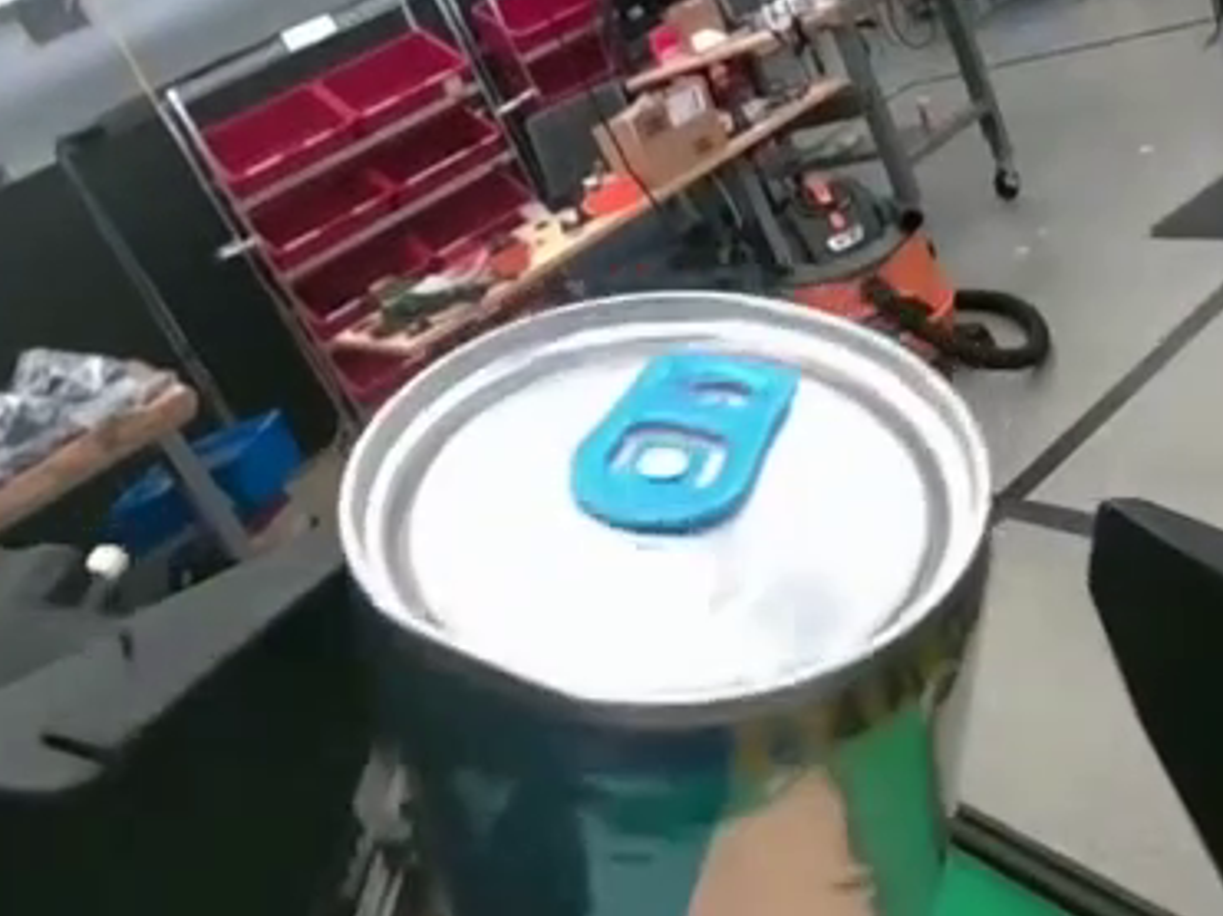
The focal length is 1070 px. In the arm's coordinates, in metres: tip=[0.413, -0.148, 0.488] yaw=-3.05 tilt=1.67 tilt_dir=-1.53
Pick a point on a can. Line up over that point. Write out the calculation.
Can: at (670, 492)
Spot straight below the gripper: (742, 541)
Error right in the image: about -0.001 m
Error up in the image: about -0.019 m (as if seen from straight overhead; perspective puts the point's pixel above the landing spot)
Image right, in the arm's axes = (cos(yaw), sin(yaw)) = (cos(-3.05), sin(-3.05)) = (-0.996, -0.091)
Image up, in the arm's axes = (-sin(yaw), cos(yaw)) = (0.091, -0.996)
Move = error right * image right + error up * image up = -0.001 * (-0.996, -0.091) + (-0.019) * (0.091, -0.996) = (-0.001, 0.019) m
Target = tip + move = (0.413, -0.148) + (-0.001, 0.019) = (0.412, -0.129) m
Distance to move = sqrt((-0.001)^2 + 0.019^2) = 0.019 m
Lined up already (within 0.02 m)? 0.019 < 0.02, so yes
